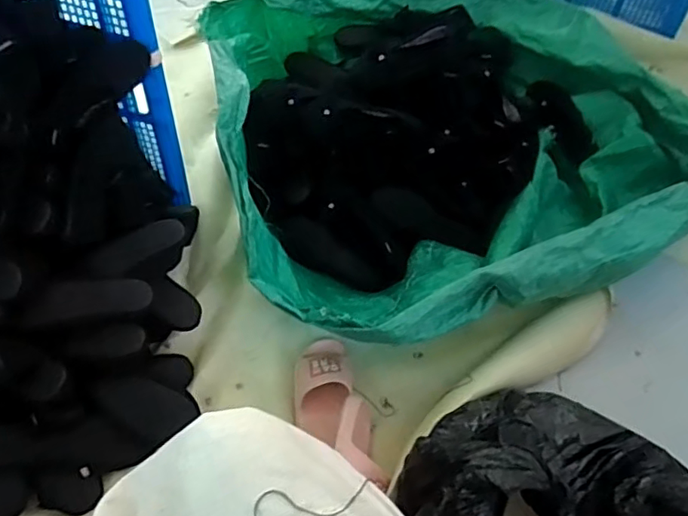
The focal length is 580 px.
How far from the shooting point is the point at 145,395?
961 mm

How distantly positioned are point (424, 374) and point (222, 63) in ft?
2.531

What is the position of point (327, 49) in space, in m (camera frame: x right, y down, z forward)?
(-0.047, -0.573, 1.595)

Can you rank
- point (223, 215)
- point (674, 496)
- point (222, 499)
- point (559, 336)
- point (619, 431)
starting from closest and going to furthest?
point (222, 499)
point (674, 496)
point (619, 431)
point (559, 336)
point (223, 215)

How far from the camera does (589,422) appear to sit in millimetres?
918

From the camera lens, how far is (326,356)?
3.480 feet

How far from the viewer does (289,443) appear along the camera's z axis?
0.585m

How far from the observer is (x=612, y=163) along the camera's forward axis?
1.406 metres

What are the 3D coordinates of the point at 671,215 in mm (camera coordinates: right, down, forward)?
(719, -94, 1279)

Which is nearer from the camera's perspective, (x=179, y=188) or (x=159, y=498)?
(x=159, y=498)

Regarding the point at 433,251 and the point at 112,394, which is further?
the point at 433,251

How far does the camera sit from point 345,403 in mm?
998

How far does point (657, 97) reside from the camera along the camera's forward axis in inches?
56.81

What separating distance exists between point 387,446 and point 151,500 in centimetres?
50.1

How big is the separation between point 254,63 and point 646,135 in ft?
3.319

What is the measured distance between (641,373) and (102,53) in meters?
1.188

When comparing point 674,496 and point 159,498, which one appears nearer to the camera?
point 159,498

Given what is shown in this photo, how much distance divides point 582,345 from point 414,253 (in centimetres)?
38.4

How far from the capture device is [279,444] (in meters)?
0.577

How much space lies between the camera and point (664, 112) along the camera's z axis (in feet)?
4.726

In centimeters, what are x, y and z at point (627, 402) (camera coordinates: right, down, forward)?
(55.2, 28.2, 114.3)

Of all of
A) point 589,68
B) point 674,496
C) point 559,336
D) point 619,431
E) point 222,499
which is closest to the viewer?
point 222,499

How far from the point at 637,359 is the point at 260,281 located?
0.777m
